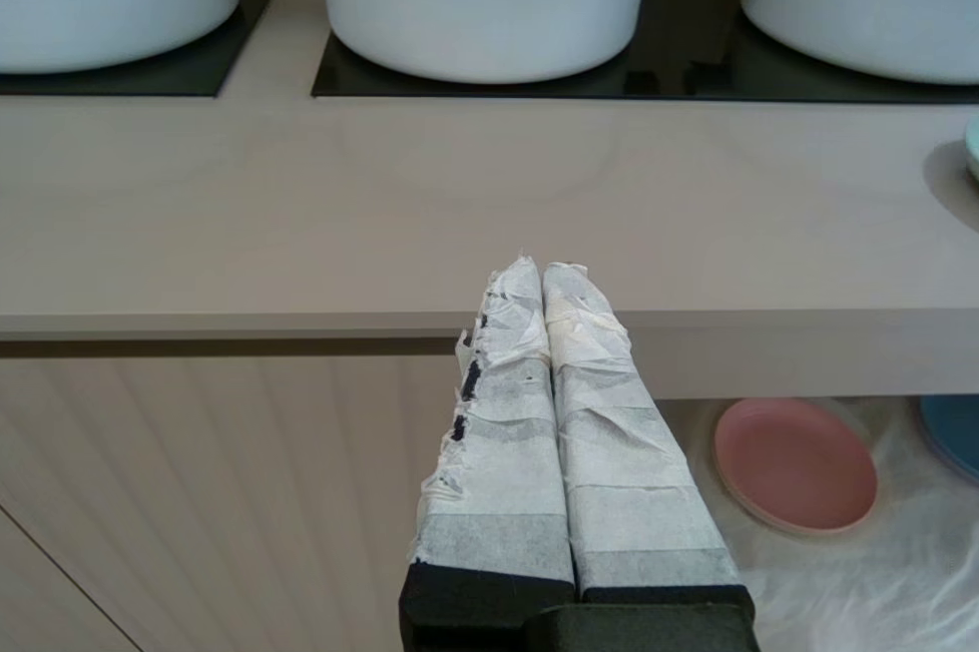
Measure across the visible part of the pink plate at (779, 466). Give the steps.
Actual size ~ 19.0 cm
Edge pixels: (717, 466), (874, 466)
Size in the image = 874 - 717 = 157 px
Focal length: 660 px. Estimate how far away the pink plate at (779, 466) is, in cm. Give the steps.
Distance from the camera = focal length * actual size / size in the image = 660 * 19.0 / 157 = 79.9 cm
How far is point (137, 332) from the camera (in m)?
0.402
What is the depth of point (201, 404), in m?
0.438
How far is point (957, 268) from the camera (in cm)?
44.1
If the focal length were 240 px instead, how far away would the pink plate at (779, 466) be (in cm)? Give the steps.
Distance from the camera = focal length * actual size / size in the image = 240 * 19.0 / 157 = 29.0 cm
